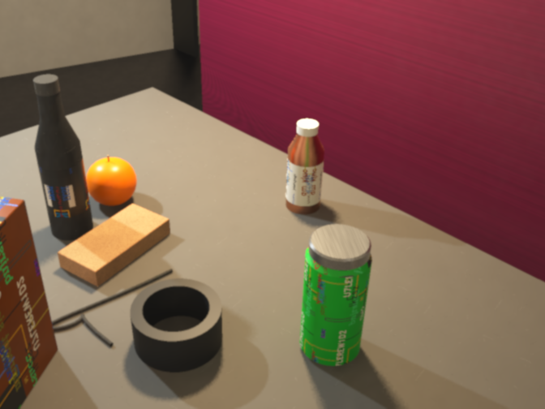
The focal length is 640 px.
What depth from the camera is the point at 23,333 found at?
64.1cm

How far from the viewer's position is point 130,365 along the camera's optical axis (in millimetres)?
707

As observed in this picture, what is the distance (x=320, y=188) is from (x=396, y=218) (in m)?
0.121

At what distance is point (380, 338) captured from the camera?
0.754 meters

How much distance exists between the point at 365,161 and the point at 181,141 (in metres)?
0.340

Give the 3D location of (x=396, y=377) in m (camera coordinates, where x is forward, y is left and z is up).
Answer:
(0.706, -0.135, -0.189)

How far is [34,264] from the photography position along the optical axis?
645 mm

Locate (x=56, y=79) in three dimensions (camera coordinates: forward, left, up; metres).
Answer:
(0.792, 0.271, 0.156)

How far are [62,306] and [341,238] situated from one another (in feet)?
1.196

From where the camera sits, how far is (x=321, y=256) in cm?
63.8

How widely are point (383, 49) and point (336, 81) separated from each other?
0.125m

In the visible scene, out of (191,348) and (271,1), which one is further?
(271,1)

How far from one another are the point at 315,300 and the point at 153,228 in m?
0.306

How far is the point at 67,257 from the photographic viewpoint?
82.4 cm

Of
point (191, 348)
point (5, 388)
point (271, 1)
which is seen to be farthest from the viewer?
point (271, 1)

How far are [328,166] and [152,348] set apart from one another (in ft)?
2.199

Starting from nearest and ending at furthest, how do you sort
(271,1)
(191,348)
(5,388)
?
(5,388)
(191,348)
(271,1)

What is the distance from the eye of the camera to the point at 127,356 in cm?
71.8

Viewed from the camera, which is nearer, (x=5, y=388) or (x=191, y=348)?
(x=5, y=388)

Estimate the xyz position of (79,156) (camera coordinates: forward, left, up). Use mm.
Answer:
(850, 259, 65)

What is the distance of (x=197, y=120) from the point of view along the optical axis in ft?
4.022

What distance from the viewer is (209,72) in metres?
1.431
